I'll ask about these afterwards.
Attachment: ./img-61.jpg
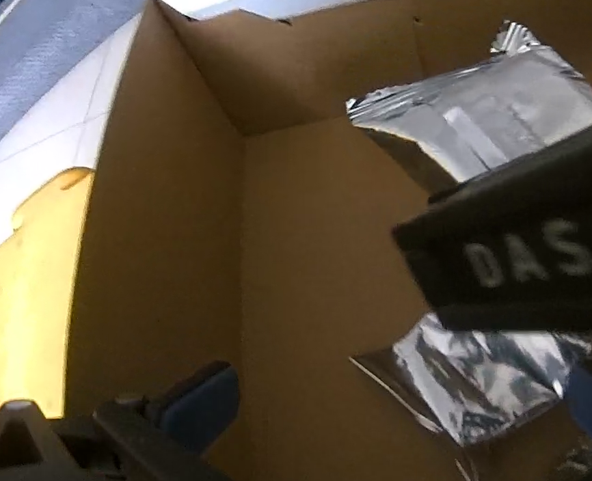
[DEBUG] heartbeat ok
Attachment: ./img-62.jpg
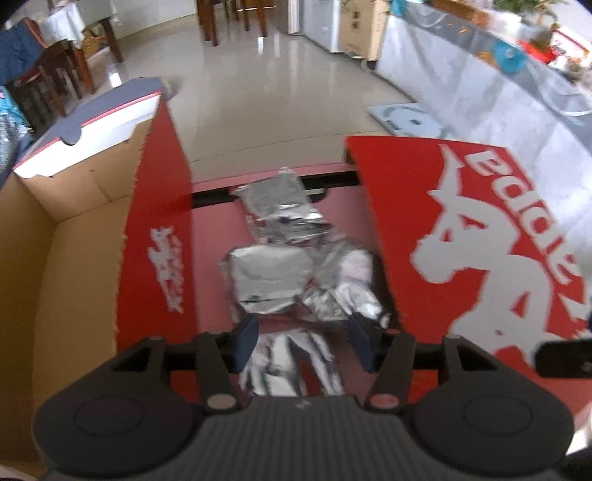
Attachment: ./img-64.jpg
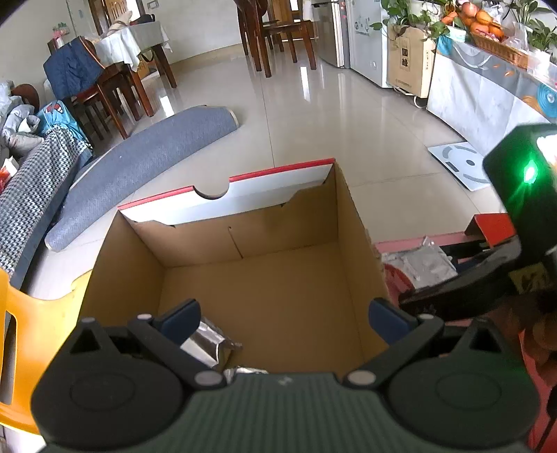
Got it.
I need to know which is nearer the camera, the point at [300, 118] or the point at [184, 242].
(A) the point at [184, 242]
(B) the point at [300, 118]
(A) the point at [184, 242]
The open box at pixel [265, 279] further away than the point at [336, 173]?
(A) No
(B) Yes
(B) Yes
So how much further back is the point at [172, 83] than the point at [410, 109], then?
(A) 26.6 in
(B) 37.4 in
(B) 37.4 in
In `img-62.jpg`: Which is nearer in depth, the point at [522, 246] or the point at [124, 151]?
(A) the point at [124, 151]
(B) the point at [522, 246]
(B) the point at [522, 246]
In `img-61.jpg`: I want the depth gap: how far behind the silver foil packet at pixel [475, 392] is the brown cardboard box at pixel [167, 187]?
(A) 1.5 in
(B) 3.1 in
(A) 1.5 in
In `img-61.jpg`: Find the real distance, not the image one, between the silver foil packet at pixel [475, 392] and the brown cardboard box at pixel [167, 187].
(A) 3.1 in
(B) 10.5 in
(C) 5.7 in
(C) 5.7 in
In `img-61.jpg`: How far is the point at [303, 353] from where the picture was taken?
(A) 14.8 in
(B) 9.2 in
(B) 9.2 in
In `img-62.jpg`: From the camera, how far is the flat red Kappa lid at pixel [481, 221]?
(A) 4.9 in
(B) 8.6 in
(B) 8.6 in
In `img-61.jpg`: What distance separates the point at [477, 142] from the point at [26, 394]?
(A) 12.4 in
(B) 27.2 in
(A) 12.4 in
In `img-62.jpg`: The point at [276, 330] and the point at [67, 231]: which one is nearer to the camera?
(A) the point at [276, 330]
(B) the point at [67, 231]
(A) the point at [276, 330]
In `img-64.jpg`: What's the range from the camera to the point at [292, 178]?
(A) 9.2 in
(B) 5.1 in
(A) 9.2 in
